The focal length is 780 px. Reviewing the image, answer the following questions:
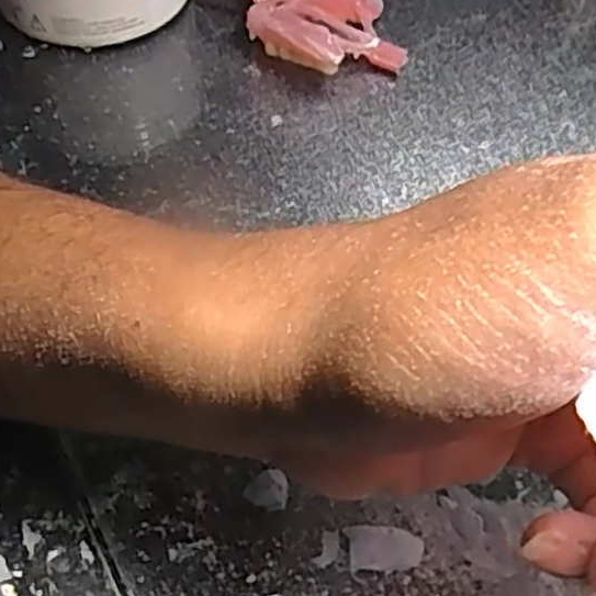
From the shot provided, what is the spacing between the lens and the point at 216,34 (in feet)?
1.177

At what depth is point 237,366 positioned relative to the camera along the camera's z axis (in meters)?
0.143

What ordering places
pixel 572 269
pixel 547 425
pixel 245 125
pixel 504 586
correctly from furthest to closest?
pixel 245 125 > pixel 504 586 > pixel 547 425 > pixel 572 269

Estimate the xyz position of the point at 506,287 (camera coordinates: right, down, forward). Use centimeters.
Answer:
(3.1, -0.1, 11.7)

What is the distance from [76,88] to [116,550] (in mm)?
202

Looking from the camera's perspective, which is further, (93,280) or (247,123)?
(247,123)

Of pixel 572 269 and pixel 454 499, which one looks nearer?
pixel 572 269

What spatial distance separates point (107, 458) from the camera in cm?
23.6

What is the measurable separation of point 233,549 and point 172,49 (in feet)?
0.750

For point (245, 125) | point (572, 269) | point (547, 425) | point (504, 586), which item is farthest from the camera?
point (245, 125)

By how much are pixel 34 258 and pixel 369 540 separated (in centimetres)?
12.1

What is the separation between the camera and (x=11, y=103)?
33.1cm

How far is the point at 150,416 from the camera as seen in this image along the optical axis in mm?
165

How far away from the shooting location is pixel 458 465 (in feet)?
0.567

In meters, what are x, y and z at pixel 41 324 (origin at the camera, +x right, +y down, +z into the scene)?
(-0.054, 0.006, 0.163)

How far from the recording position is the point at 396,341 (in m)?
0.124

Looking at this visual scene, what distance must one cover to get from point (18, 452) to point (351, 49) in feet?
0.688

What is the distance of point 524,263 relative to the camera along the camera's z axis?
0.117m

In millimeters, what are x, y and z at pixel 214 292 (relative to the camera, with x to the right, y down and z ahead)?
(-16, -1, 148)

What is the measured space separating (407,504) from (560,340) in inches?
5.00

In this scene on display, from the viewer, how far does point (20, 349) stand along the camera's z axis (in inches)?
6.62
